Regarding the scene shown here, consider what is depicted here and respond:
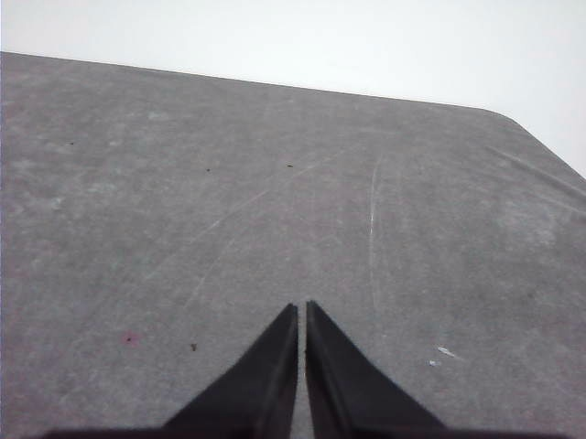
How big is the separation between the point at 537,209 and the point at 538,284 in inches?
5.31

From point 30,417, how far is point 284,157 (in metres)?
0.33

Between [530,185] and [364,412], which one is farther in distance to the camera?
[530,185]

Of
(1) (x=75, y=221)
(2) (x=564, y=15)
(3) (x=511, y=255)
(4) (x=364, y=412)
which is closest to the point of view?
(4) (x=364, y=412)

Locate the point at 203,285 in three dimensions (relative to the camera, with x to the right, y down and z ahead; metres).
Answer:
(-0.067, 0.047, 0.285)

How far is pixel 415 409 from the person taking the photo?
0.07 meters

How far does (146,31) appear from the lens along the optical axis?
2.105 ft

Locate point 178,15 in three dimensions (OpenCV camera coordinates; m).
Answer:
(-0.186, -0.307, 0.629)

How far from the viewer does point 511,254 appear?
365 millimetres

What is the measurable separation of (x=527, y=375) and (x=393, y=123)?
1.382 feet

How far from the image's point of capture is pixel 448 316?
0.957 ft

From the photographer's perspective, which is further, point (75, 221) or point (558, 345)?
point (75, 221)

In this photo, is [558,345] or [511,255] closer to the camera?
[558,345]

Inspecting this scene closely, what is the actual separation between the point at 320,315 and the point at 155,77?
2.038 ft

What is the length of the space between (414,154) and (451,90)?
24.5cm

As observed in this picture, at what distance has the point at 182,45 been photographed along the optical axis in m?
0.65

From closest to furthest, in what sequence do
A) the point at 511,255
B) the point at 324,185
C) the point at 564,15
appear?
the point at 511,255
the point at 324,185
the point at 564,15

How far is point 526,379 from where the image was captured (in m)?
0.26

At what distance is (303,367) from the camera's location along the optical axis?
23.1 cm

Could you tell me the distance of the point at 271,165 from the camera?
0.45 m

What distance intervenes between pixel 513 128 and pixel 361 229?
1.422 ft

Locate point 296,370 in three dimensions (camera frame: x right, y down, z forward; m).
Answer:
(-0.001, 0.040, 0.108)

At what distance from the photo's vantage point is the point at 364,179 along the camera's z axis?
1.470ft
